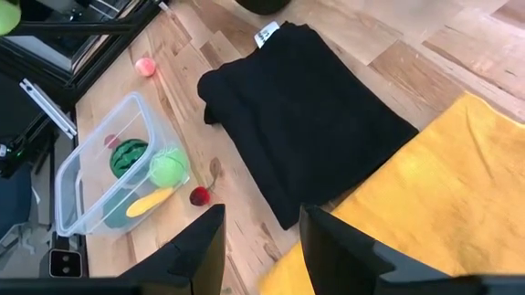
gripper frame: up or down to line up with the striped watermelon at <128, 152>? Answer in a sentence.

You'd move down.

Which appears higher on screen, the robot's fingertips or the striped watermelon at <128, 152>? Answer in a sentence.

In the photo, the striped watermelon at <128, 152> appears higher than the robot's fingertips.

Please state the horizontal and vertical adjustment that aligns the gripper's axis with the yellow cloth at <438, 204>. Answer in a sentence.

It's 13.4 centimetres to the right and 4.6 centimetres down in the gripper's frame.

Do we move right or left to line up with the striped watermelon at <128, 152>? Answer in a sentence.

That's left.

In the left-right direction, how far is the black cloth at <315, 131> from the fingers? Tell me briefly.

From here, 6.4 centimetres to the right.

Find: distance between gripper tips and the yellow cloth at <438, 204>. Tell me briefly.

17.0 centimetres.

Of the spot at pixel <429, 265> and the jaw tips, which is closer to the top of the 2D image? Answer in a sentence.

The jaw tips are nearer the top of the 2D image than the spot at pixel <429, 265>.

